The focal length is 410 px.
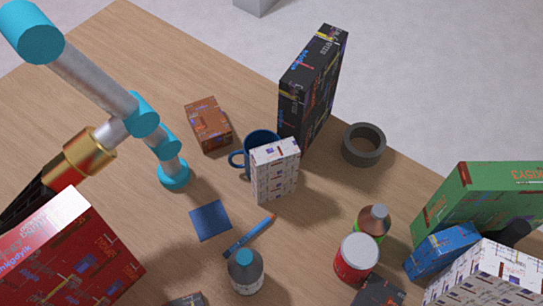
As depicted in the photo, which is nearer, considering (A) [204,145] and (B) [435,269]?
(B) [435,269]

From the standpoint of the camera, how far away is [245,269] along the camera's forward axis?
0.733 m

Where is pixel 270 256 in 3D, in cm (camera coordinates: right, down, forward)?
(-0.1, 22.1, 87.8)

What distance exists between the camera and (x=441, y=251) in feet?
2.340

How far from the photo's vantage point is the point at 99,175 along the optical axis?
97.7cm

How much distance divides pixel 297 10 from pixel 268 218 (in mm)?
1654

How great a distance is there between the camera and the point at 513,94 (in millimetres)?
1962

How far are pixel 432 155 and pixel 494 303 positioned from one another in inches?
46.12

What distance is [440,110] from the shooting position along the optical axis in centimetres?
190.3

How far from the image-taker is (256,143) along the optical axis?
0.967 meters

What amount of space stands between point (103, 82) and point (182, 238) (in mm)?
417

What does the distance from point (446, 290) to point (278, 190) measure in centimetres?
38.8

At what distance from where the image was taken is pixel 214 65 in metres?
1.174

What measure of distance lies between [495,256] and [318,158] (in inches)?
18.70

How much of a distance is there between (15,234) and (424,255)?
669 mm

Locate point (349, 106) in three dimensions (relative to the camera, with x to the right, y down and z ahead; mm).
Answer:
(364, -215, 1906)

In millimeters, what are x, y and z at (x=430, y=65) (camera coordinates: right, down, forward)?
(800, -442, 2057)

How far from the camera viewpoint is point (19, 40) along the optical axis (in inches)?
18.91

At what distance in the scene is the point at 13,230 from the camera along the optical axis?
561 millimetres
